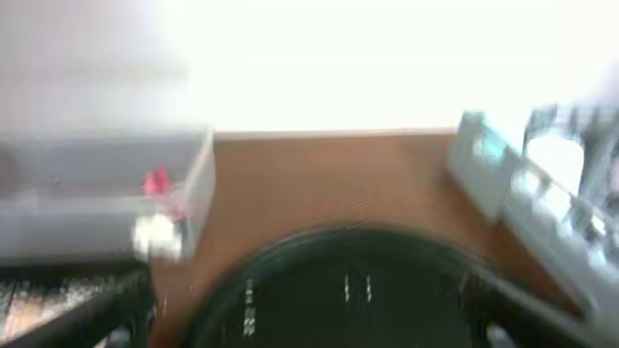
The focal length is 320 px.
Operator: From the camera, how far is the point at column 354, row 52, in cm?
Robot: Close to 57.8cm.
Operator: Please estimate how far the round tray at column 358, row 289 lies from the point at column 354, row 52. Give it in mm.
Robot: 428mm or so.
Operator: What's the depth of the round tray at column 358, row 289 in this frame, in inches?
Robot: Around 12.8in.
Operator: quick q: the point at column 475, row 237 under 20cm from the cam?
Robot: No
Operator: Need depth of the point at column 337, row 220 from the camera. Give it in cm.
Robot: About 42.0cm.
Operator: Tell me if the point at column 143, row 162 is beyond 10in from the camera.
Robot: Yes
